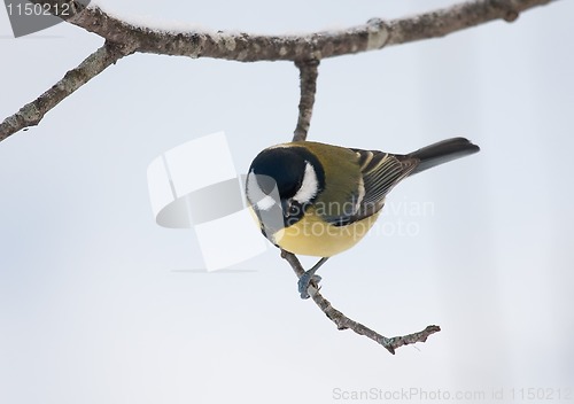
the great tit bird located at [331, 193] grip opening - 58 mm
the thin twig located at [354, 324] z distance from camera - 502 mm
